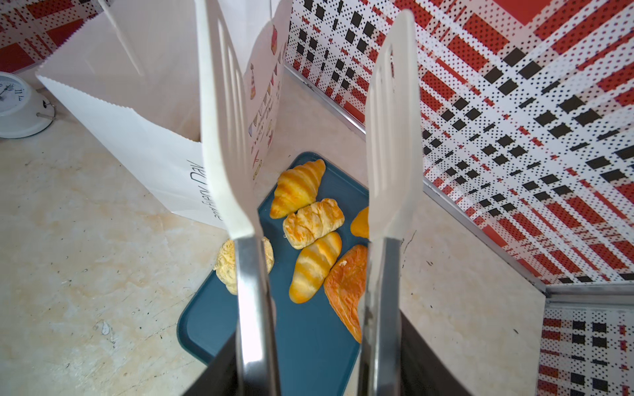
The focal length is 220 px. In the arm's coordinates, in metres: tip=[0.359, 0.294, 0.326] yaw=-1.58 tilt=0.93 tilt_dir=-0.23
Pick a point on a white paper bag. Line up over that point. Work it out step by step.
White paper bag: at (135, 122)
Where the gripper would land: (265, 308)
Error right in the picture ≈ -0.119 m
Error up in the picture ≈ 0.116 m
Picture right, in the arm's axes = (cos(yaw), sin(yaw)) = (cos(-1.58), sin(-1.58)) = (-0.009, -1.000)
Picture up, in the arm's axes = (-sin(yaw), cos(yaw)) = (1.000, -0.009)
Move = error right × picture right + error up × picture up = -0.119 × (-0.009, -1.000) + 0.116 × (1.000, -0.009) = (0.117, 0.118) m
Target = tip + move = (0.359, 0.294) + (0.117, 0.118) = (0.476, 0.412) m
Distance to move = √(0.117² + 0.118²) = 0.166 m
Lined up before the move (within 0.02 m)? 0.166 ≥ 0.02, so no
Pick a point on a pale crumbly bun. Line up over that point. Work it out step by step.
Pale crumbly bun: at (225, 261)
Where the gripper would land: (265, 308)
Error right in the picture ≈ -0.066 m
Error up in the picture ≈ 0.058 m
Picture right, in the arm's axes = (cos(yaw), sin(yaw)) = (cos(-1.58), sin(-1.58)) = (-0.009, -1.000)
Picture up, in the arm's axes = (-sin(yaw), cos(yaw)) = (1.000, -0.009)
Move = error right × picture right + error up × picture up = -0.066 × (-0.009, -1.000) + 0.058 × (1.000, -0.009) = (0.059, 0.065) m
Target = tip + move = (0.359, 0.294) + (0.059, 0.065) = (0.418, 0.359) m
Distance to move = √(0.059² + 0.065²) = 0.088 m
Lined up before the move (within 0.02 m)? 0.088 ≥ 0.02, so no
